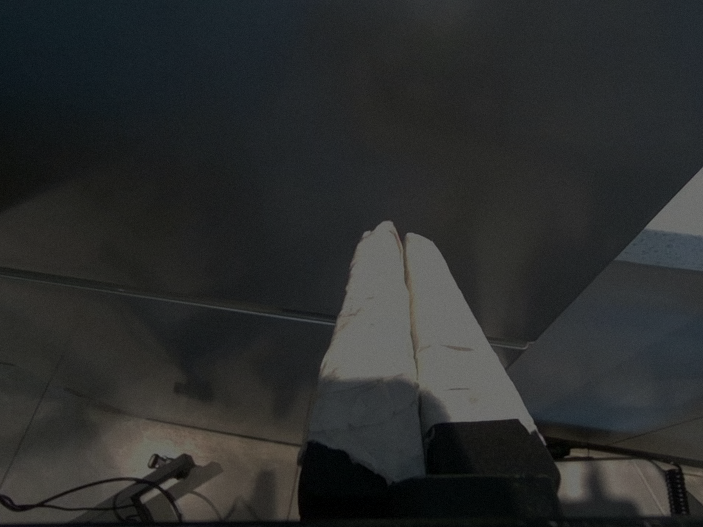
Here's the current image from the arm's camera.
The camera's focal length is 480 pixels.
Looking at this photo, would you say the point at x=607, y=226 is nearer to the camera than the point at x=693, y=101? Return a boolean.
False
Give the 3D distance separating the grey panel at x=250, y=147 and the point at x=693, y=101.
19 cm
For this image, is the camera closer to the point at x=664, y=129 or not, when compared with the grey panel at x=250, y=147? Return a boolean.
True
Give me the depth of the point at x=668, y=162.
20 cm
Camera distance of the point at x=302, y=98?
21 cm
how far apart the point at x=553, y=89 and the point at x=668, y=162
7 cm
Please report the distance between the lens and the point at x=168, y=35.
19 cm
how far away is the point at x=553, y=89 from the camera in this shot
18 cm
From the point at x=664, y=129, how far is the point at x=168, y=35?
20 cm
